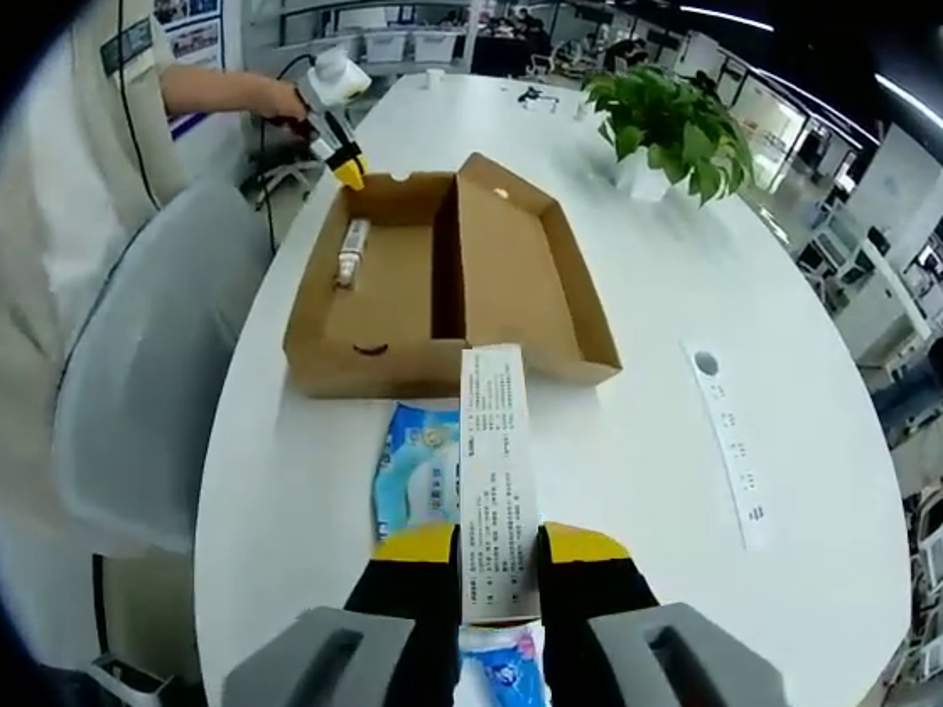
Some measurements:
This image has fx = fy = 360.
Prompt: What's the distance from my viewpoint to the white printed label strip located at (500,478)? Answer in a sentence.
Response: The z-distance from the camera to the white printed label strip located at (500,478) is 12.0 centimeters.

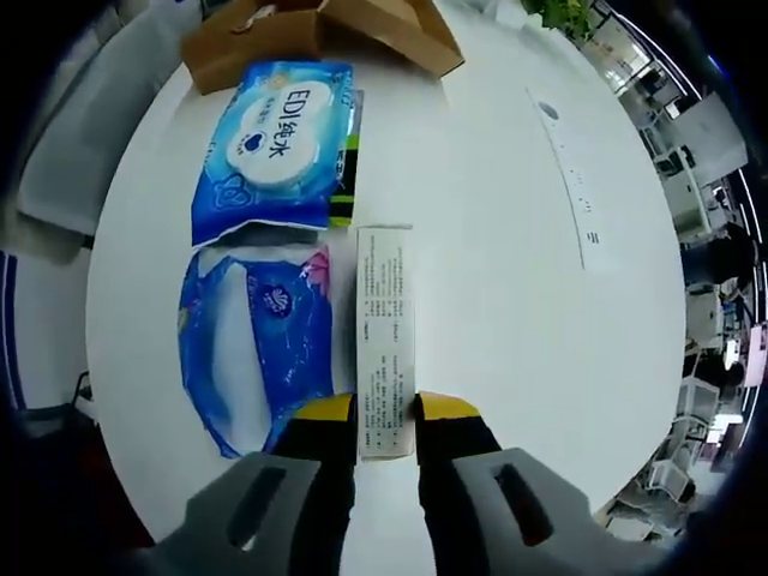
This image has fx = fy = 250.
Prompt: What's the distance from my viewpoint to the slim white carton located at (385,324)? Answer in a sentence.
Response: The z-distance from the camera to the slim white carton located at (385,324) is 11.8 centimeters.

